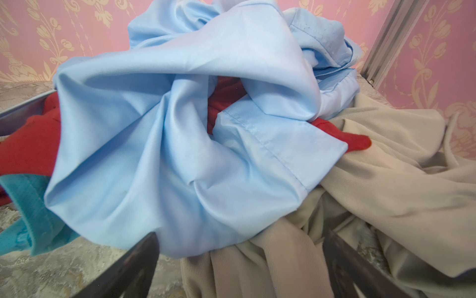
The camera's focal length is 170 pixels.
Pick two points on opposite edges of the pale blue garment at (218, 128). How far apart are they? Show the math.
Physical span ~ 18.9 cm
Opposite edges: (61, 116), (332, 137)
Span in pixels = sqrt((332 - 61)**2 + (137 - 116)**2) = 272 px
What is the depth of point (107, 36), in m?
0.372
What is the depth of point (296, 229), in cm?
13.1
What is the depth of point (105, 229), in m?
0.090
